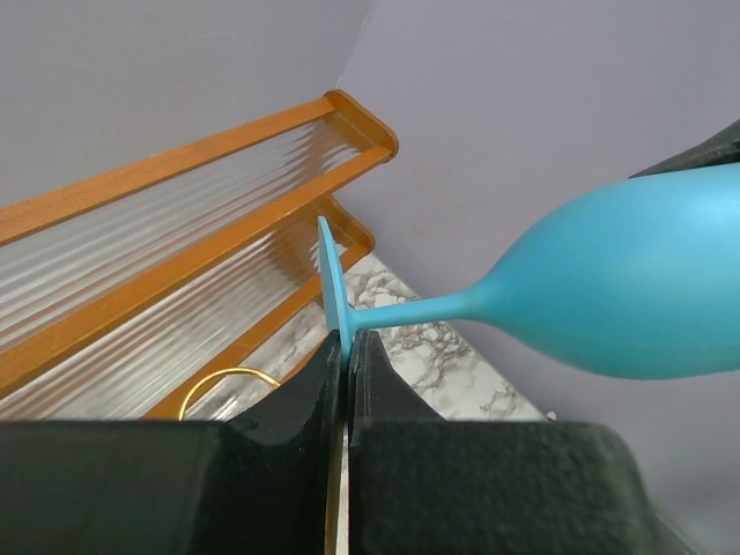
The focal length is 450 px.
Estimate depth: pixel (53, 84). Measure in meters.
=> Relative to the camera, pixel (53, 84) sits at a depth of 0.399 m.
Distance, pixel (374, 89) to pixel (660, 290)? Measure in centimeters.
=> From pixel (374, 89) to pixel (660, 290) it is 68.7 cm.
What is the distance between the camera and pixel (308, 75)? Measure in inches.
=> The range from the camera to pixel (308, 75) is 27.0 in.
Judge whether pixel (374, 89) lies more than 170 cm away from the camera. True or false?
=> False
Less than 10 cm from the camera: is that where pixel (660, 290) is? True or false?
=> False
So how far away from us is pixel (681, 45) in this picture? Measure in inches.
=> From the viewpoint of this photo, pixel (681, 45) is 19.9 in away.
